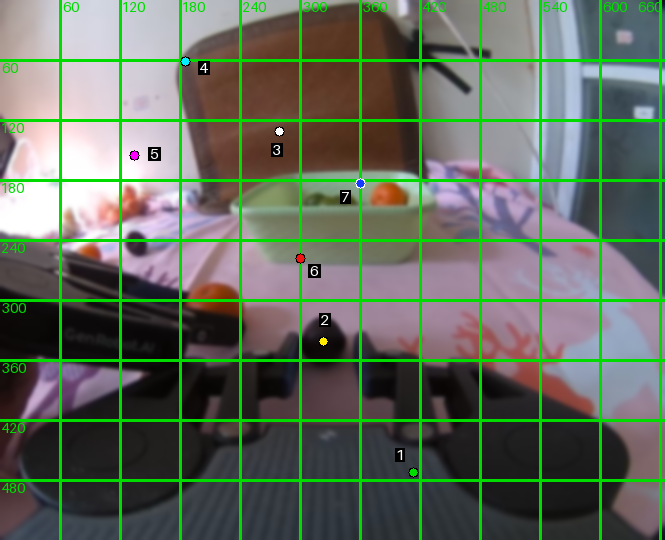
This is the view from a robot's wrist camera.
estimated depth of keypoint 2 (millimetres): 140
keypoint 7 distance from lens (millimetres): 365
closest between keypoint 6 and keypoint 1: keypoint 1
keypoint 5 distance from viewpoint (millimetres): 496
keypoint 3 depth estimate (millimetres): 464
